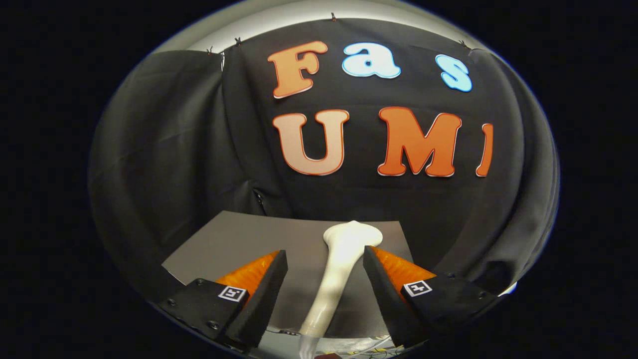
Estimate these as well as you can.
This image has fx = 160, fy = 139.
Query: Can you measure the grey sheet at (249, 240) to the white garment steamer at (339, 265)? Measure in cm. Digits only.
Result: 22.4
Query: Can you measure the point at (267, 139) to the point at (242, 279)? Measure in cm. Digits only.
Result: 79.0
Query: Can you measure the point at (241, 163) to the point at (338, 174)? Measure in cm. Digits only.
Result: 55.5
Query: Can you measure the point at (328, 80) to the point at (399, 212)? Measure in cm. Digits only.
Result: 74.0
Query: How much distance separates the camera from the point at (355, 202)? Measure in cm. Digits only.
Result: 73.8
Query: does the camera sit more than 4 cm from the point at (242, 279)
Result: Yep.
Query: Tell me the distance from the camera to the point at (267, 139). Measure in cm. Digits only.
Result: 75.9
Query: I want to know how far the grey sheet at (249, 240) is from the camera. Measure in cm. Digits only.
Result: 33.4
